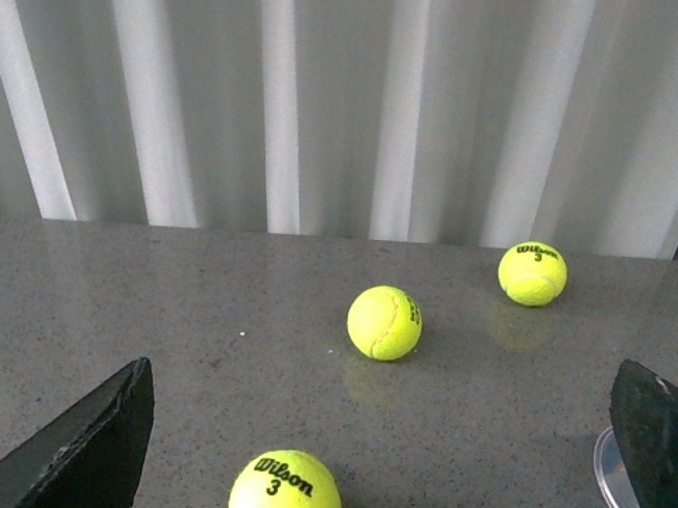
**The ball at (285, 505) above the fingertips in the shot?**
No.

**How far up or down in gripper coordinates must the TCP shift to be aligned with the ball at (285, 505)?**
Go 8.1 inches down.

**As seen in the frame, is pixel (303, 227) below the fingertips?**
No.

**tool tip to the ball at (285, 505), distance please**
I'd put it at 9.7 inches.

